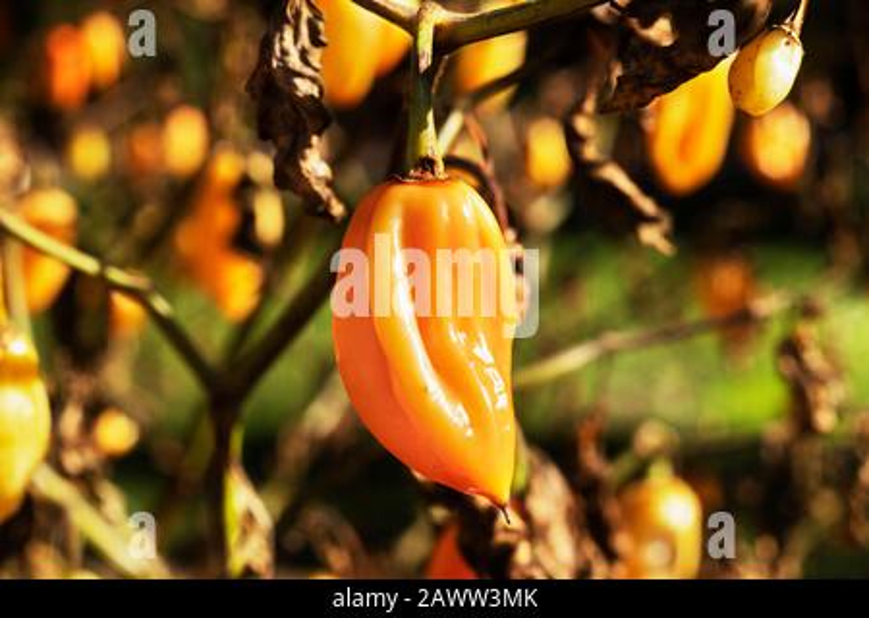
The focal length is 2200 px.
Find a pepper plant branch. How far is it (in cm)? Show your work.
Pixel: (644, 340)
Edges: (514, 377), (792, 300)
Size in pixels = √((792 - 514)² + (377 - 300)²) = 288 px
True size ≈ 6.7 cm
Distance from the camera = focal length × true size / size in pixels = 2200 × 6.7 / 288 = 51.2 cm
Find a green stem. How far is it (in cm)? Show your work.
Pixel: (95, 526)
Edges: (35, 472), (167, 576)
Size in pixels = √((167 - 35)² + (576 - 472)²) = 168 px
True size ≈ 3.6 cm
Distance from the camera = focal length × true size / size in pixels = 2200 × 3.6 / 168 = 47.1 cm
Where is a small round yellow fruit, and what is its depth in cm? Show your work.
Pixel: (765, 70)
Edges: (742, 109), (790, 29)
Size in pixels = √((790 - 742)² + (109 - 29)²) = 93 px
True size ≈ 1.4 cm
Distance from the camera = focal length × true size / size in pixels = 2200 × 1.4 / 93 = 33.1 cm
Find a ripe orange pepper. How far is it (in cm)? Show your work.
Pixel: (429, 350)
Edges: (402, 184), (456, 489)
Size in pixels = √((456 - 402)² + (489 - 184)²) = 310 px
True size ≈ 4.8 cm
Distance from the camera = focal length × true size / size in pixels = 2200 × 4.8 / 310 = 34.1 cm
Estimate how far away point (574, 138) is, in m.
0.407
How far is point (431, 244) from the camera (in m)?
0.339
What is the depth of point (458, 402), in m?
0.341
